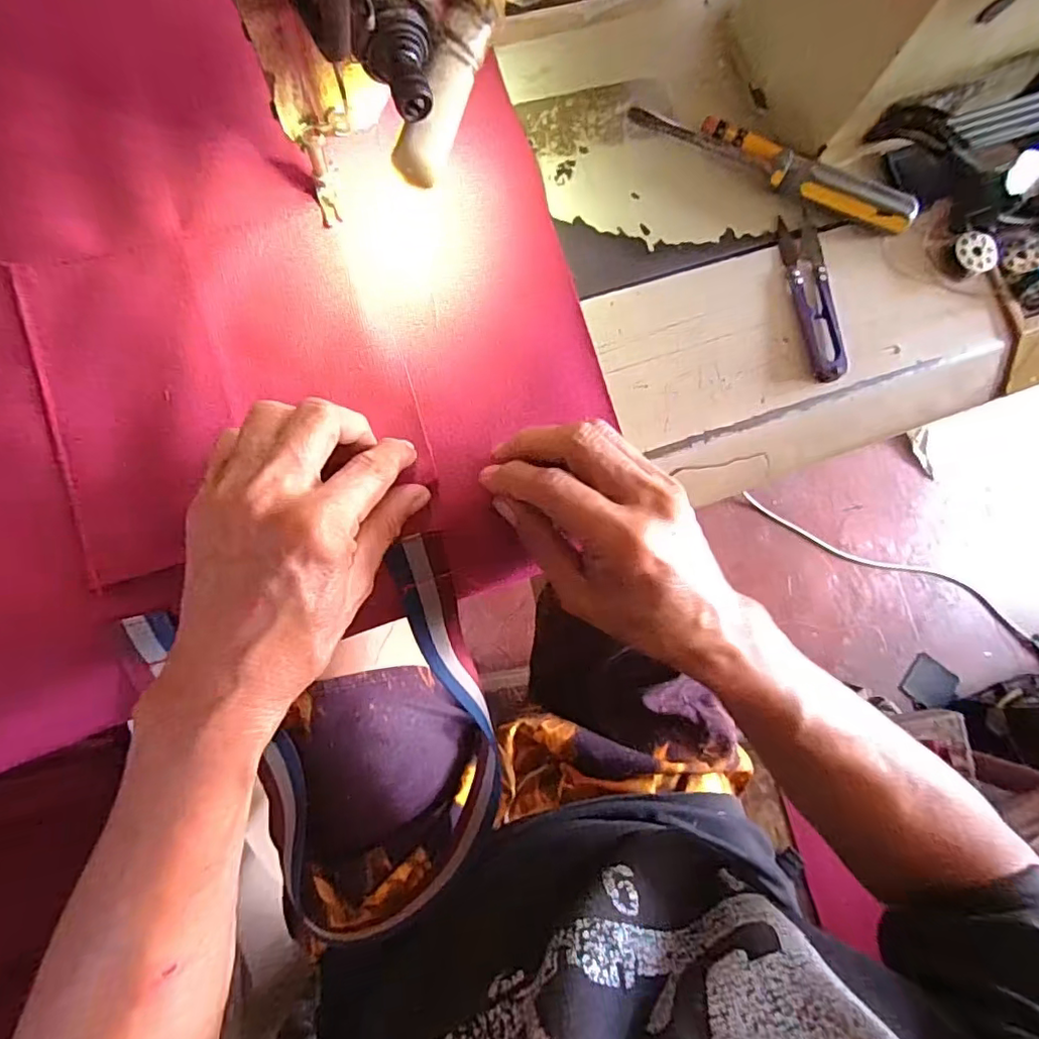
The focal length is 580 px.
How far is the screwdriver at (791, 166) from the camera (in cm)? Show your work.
Opposite edges: (631, 108), (912, 221)
Physical span across the line of sight ≈ 17.2 cm
Apparent span = √((912 − 631)² + (221 − 108)²) = 303 px
Distance = focal length × physical span ÷ apparent span = 580 × 17.2 ÷ 303 = 32.9 cm
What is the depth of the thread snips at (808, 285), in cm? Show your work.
Opposite edges: (781, 217), (824, 383)
Physical span across the line of sight ≈ 9.9 cm
Apparent span = √((824 − 781)² + (383 − 217)²) = 171 px
Distance = focal length × physical span ÷ apparent span = 580 × 9.9 ÷ 171 = 33.6 cm
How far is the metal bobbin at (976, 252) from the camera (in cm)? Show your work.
Opposite edges: (953, 252), (998, 252)
Physical span across the line of sight ≈ 2.6 cm
Apparent span = 998 − 953 = 45 px
Distance = focal length × physical span ÷ apparent span = 580 × 2.6 ÷ 45 = 33.5 cm
